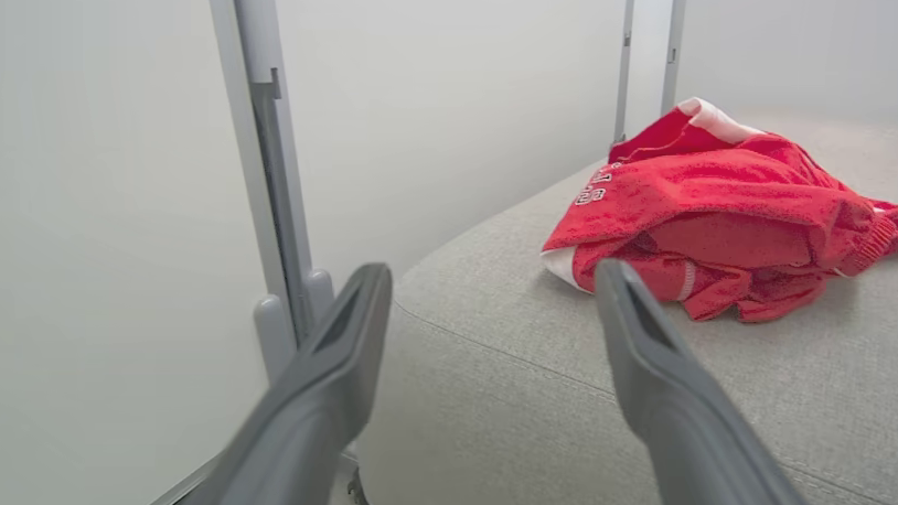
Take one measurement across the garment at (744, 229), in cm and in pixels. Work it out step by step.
True span: about 13.4 cm
Edge pixels: (704, 318), (786, 139)
Span in the image = sqrt((786 - 704)^2 + (318 - 139)^2) = 197 px
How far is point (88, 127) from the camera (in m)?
0.460
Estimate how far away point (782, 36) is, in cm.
129.2
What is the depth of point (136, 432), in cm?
54.9
